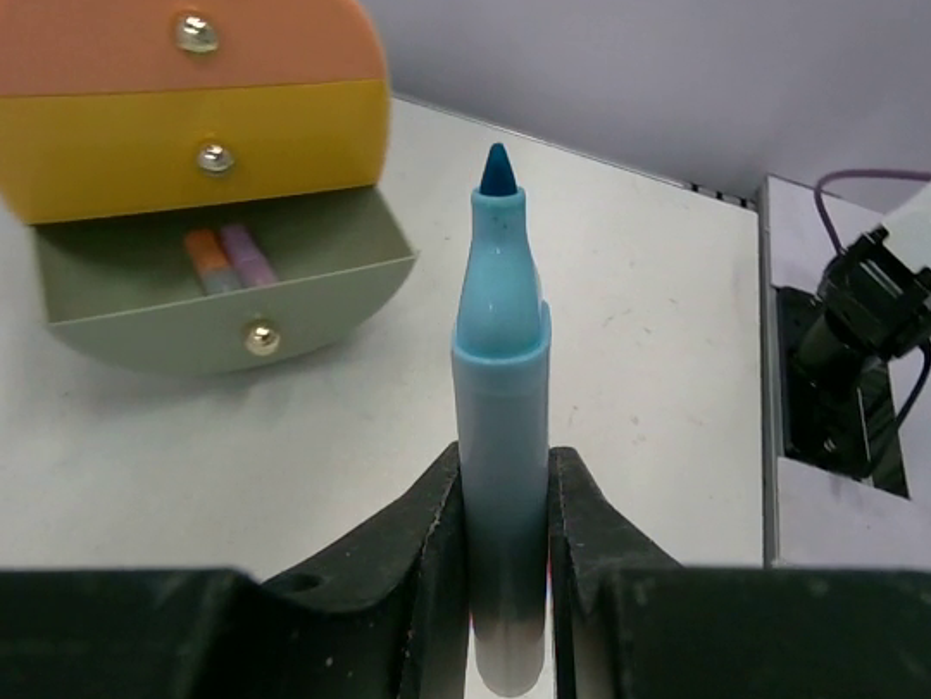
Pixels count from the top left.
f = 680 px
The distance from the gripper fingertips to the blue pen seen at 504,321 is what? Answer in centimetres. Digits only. 5.8
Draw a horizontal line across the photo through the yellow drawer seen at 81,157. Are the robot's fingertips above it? no
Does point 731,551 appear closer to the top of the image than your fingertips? no
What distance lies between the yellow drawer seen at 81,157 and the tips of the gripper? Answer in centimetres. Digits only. 36.8
